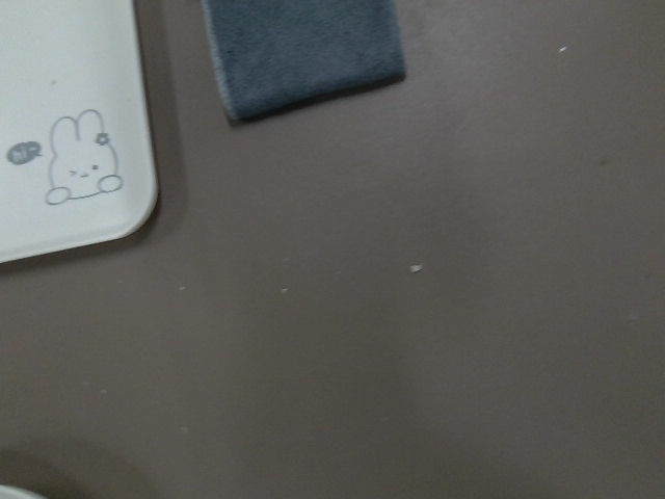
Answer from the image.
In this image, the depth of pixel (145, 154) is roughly 335 mm.
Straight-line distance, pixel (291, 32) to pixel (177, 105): 94 mm.
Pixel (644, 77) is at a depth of 288 mm.
